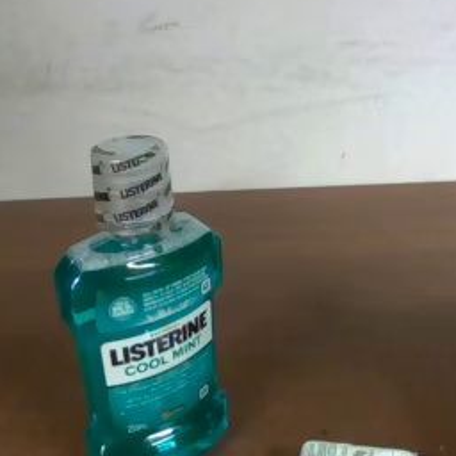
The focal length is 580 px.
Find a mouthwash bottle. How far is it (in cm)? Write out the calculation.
Location: (138, 275)
Opposite edges: (65, 318), (213, 305)
Span in pixels = sqrt((213 - 65)^2 + (318 - 305)^2) = 149 px
Actual span ≈ 6.7 cm
Depth = focal length * actual span / span in pixels = 580 * 6.7 / 149 = 26.1 cm
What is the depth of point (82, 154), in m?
0.604
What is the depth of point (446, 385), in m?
0.350
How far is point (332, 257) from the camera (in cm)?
49.0
